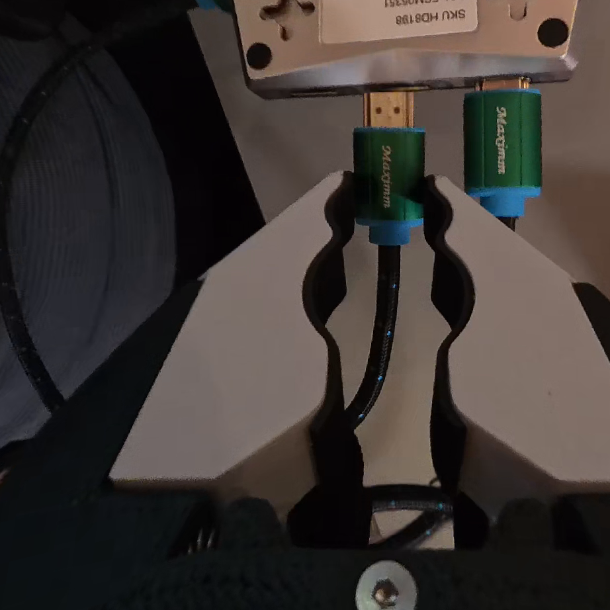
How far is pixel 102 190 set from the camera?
34.1 centimetres

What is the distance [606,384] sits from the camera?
7.2 centimetres

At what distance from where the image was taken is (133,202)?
36.0cm

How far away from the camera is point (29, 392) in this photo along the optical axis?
13.92 inches

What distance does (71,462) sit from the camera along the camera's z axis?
0.075 m

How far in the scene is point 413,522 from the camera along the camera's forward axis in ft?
1.030

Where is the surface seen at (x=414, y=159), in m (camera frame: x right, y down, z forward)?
(0.031, -0.041, 0.140)

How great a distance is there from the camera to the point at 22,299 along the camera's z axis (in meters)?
0.310

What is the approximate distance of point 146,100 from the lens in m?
0.388

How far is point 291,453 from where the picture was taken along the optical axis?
0.240ft
